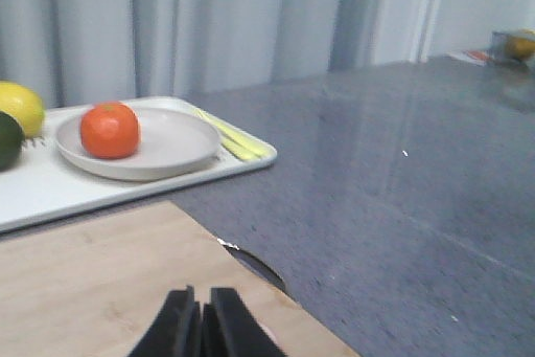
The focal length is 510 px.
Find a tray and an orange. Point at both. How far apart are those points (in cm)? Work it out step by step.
Tray: pixel (44, 188), depth ≈ 53.6 cm
Orange: pixel (109, 127), depth ≈ 57.4 cm
Difference in the image plane ≈ 9.3 cm
Depth difference = 57.4 − 53.6 = 3.8 cm
Straight-line distance = √(difference in the image plane² + depth difference²) = √(9.3² + 3.8²) = 10.0 cm
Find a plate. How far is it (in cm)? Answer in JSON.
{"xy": [178, 144], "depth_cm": 66.6}
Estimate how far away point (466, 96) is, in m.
0.974
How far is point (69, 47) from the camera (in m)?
0.756
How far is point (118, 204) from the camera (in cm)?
52.2
